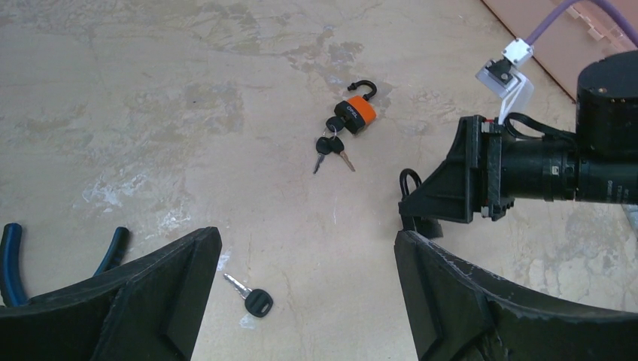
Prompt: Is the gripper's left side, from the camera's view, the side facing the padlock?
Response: No

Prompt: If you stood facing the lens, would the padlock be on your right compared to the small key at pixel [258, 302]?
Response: No

